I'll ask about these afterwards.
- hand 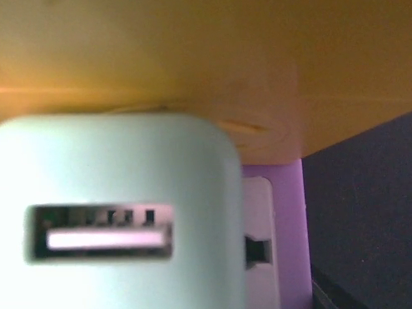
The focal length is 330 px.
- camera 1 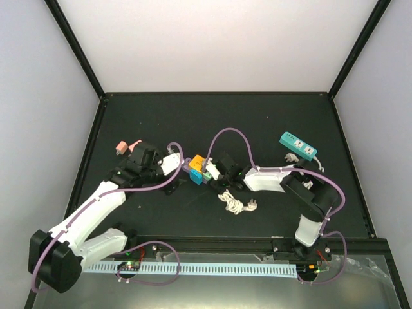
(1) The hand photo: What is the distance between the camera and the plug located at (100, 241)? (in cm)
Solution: 4.6 cm
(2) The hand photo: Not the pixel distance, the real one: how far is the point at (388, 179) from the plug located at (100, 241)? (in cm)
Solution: 9.7 cm
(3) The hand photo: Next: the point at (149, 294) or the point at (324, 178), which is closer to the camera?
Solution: the point at (149, 294)
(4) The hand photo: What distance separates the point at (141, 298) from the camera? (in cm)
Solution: 4.2 cm
